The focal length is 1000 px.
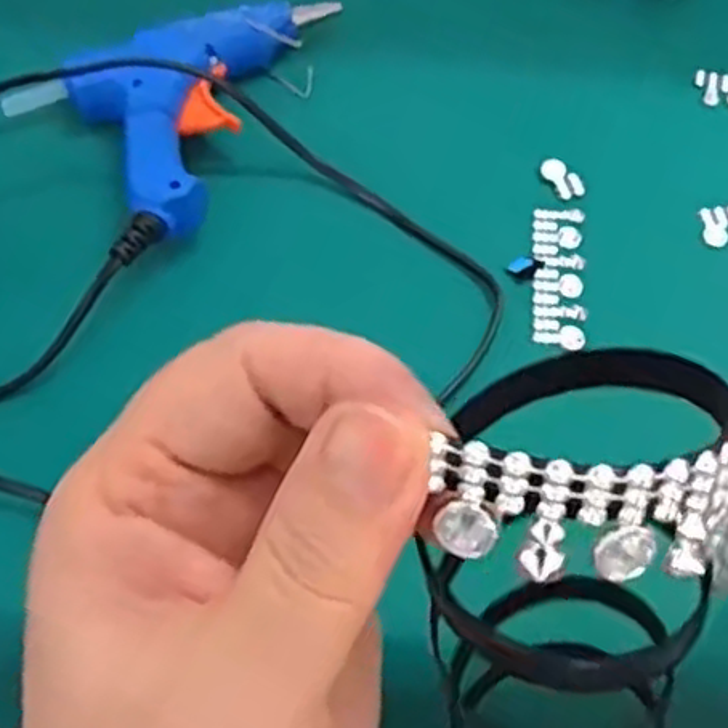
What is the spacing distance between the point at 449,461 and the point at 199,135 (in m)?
0.302

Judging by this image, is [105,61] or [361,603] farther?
[105,61]

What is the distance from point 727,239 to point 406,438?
30.1 centimetres

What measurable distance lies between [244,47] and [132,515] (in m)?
0.322

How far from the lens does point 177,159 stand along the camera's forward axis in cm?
40.5

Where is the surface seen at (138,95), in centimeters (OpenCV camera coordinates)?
(-9.2, -10.9, 40.9)

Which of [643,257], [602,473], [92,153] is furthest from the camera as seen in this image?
[92,153]

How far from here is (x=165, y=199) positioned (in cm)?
37.9

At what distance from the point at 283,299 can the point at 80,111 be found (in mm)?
115

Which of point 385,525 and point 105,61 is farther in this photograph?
point 105,61

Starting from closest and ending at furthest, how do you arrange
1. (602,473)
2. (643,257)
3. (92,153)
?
1. (602,473)
2. (643,257)
3. (92,153)

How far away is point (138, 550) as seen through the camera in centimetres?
16.0

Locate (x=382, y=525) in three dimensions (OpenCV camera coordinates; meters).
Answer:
(0.003, 0.023, 0.144)

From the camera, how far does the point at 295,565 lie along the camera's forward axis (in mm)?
145

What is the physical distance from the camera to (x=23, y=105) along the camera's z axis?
43.0cm

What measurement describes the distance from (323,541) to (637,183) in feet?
1.030

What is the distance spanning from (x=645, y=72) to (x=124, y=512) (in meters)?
0.365

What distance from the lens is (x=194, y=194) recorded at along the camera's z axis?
0.381 metres

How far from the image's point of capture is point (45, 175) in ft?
1.416

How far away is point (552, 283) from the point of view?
0.390 m

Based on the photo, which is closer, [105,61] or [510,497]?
[510,497]

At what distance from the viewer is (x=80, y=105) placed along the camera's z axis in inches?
16.45

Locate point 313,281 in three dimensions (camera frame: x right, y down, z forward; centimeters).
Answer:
(-2.2, -3.7, 44.6)
